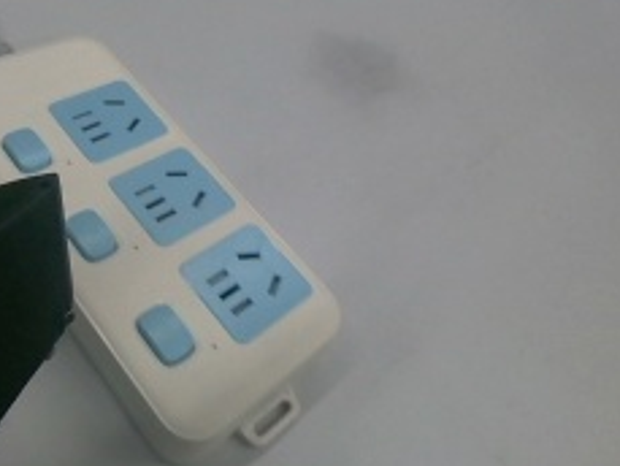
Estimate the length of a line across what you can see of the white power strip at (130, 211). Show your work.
Real size ≈ 17.5 cm
Edges: (20, 52), (283, 430)
Apparent size = √((283 − 20)² + (430 − 52)²) = 460 px
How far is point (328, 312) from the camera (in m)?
0.200
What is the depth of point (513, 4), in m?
0.441
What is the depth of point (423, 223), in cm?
27.6
